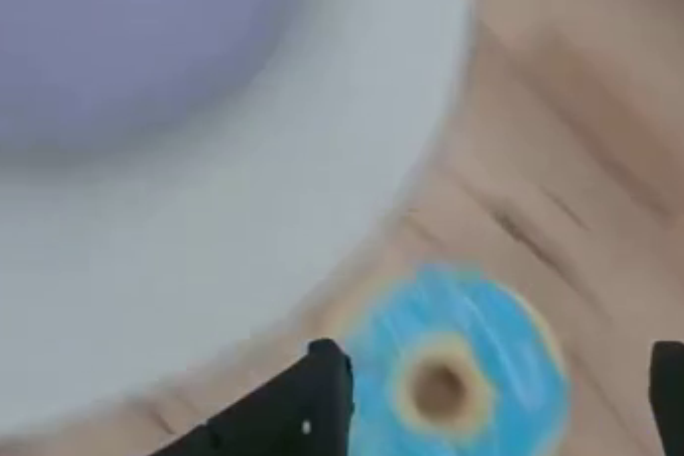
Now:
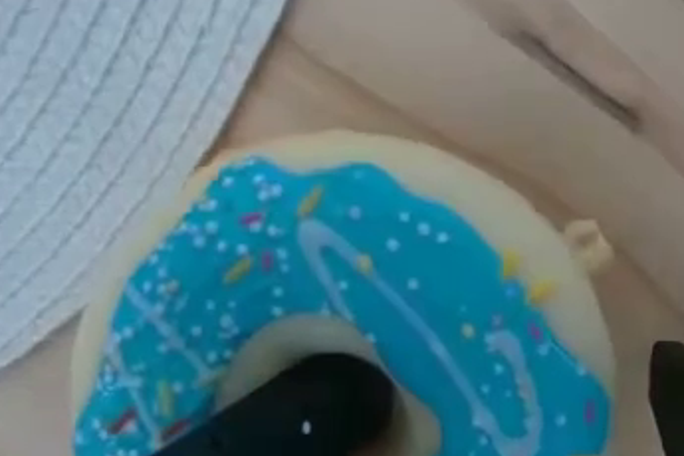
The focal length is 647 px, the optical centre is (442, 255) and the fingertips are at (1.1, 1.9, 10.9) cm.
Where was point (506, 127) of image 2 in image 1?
[497, 261]
